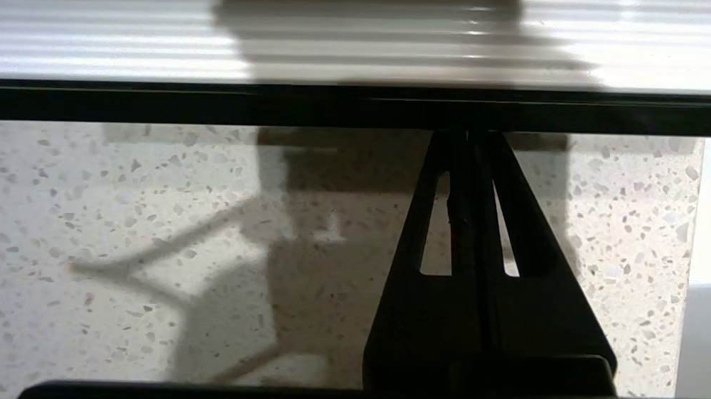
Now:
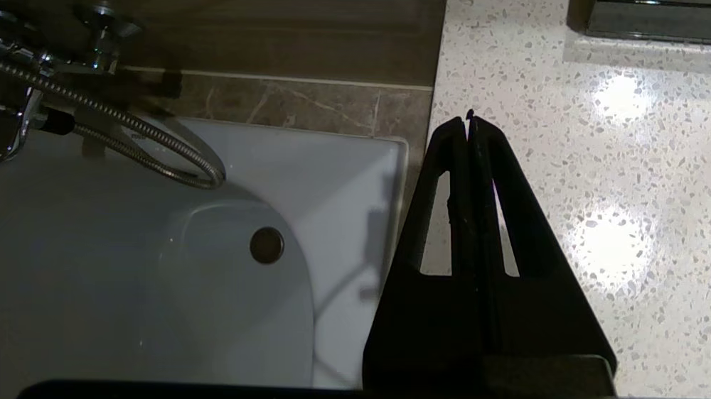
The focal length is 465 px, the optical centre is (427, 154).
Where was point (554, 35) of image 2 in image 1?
hidden
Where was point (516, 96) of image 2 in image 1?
[44, 207]
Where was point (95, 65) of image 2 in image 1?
out of view
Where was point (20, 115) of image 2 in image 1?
out of view
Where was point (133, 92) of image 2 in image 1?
out of view
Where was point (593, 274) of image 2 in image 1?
out of view
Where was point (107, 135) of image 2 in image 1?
out of view
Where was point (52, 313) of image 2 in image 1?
out of view
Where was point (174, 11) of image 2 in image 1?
out of view
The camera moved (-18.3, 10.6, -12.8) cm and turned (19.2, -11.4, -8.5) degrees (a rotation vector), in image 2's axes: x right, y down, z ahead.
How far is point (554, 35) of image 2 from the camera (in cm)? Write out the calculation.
Same point in image 1: hidden, so can't triangulate
Depth ≈ 32.6 cm
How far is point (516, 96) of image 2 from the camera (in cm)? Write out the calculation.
Same point in image 1: (44, 207)
Lens distortion: small
Corrected for the turn = (44, 207) rotated by (-19.2, 11.4, 8.5) degrees = (144, 308)
Disparity in x = 144 − 516 = -372 px
Pixels from centre = 144 − 427 = -283 px
Depth = (focal length × move right − pixels from centre × move ahead) ÷ disparity = (465 × (-18.3) − (-283) × (-12.8)) ÷ (-372) = (-8509.5 − 3622.4) ÷ (-372) = -12131.9 ÷ (-372) = 32.6 cm
